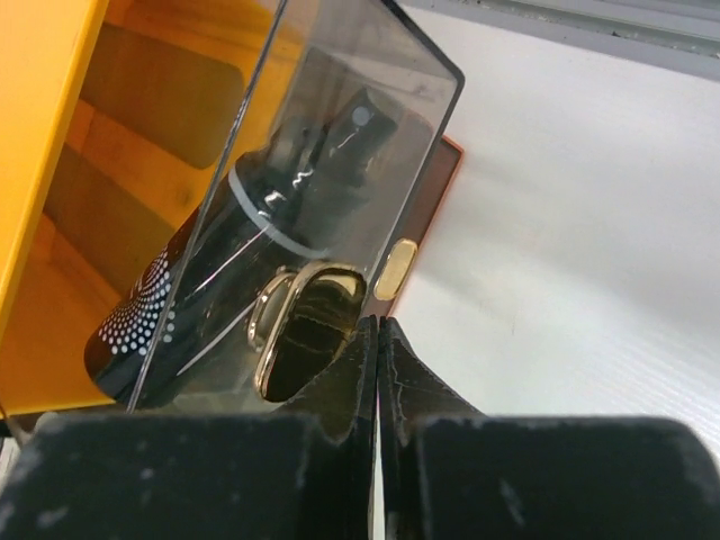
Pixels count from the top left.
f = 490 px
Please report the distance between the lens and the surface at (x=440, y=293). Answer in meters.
Roughly 0.310m from the viewpoint.
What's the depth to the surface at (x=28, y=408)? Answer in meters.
The depth is 0.168m.
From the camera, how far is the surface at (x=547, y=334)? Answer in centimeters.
I'd say 26.8cm.
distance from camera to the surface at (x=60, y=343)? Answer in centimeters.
Depth: 21.0cm.
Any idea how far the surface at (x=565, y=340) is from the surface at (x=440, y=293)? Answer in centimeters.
Close to 8.2cm.
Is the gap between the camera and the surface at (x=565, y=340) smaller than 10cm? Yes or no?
no
